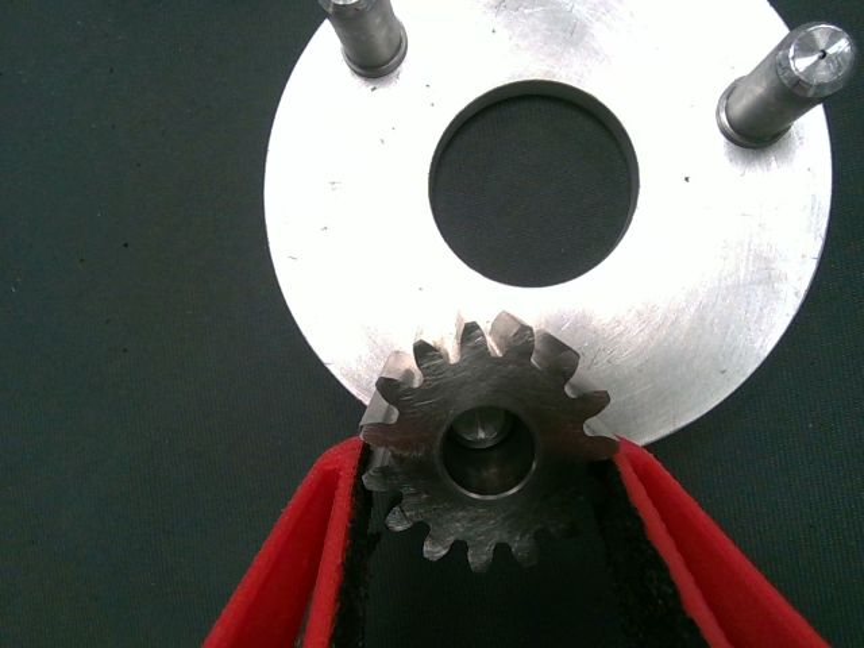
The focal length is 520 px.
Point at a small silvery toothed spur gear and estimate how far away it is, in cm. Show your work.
Position in the image: (483, 446)
Edge pixels: (428, 534), (544, 332)
Apparent span = √((544 - 428)² + (534 - 332)²) = 233 px
Physical span ≈ 3.7 cm
Distance from the camera = focal length · physical span / apparent span = 520 · 3.7 / 233 = 8.3 cm
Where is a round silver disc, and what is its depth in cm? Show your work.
Position in the image: (699, 289)
Edge pixels: (267, 222), (826, 222)
Apparent span = 826 - 267 = 559 px
Physical span ≈ 13.3 cm
Distance from the camera = focal length · physical span / apparent span = 520 · 13.3 / 559 = 12.4 cm
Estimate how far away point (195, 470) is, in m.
0.144
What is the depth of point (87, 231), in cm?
14.6
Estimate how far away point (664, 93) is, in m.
0.120
